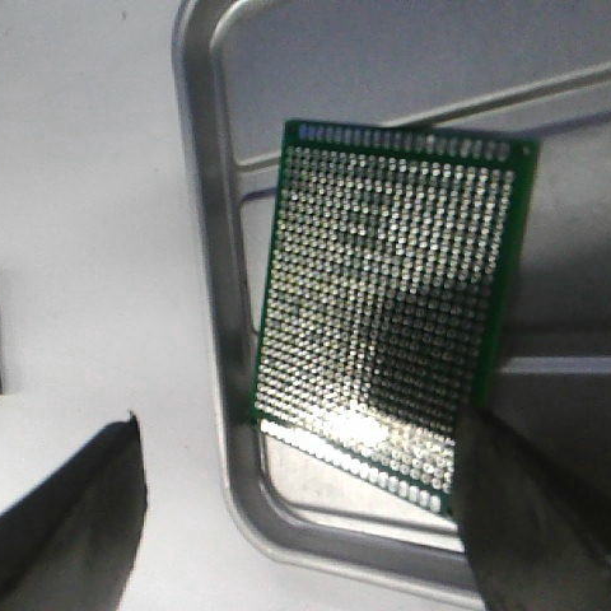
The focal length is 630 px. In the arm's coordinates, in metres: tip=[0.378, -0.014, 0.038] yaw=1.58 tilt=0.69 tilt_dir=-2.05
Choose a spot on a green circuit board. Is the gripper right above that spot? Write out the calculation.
Green circuit board: pixel (397, 229)
Spot straight below the gripper: (381, 425)
Offset right in the picture ≈ 0.005 m
Offset up in the picture ≈ 0.043 m
Picture right, in the arm's axes = (cos(yaw), sin(yaw)) = (cos(1.58), sin(1.58)) = (-0.009, 1.000)
Picture up, in the arm's axes = (-sin(yaw), cos(yaw)) = (-1.000, -0.009)
Move = offset right × picture right + offset up × picture up = 0.005 × (-0.009, 1.000) + 0.043 × (-1.000, -0.009) = (-0.043, 0.005) m
New position = tip + move = (0.378, -0.014) + (-0.043, 0.005) = (0.335, -0.009) m
Length of the move = √((-0.043)² + 0.005²) = 0.043 m
Lined up (within 0.02 m)? 0.043 ≥ 0.02, so no
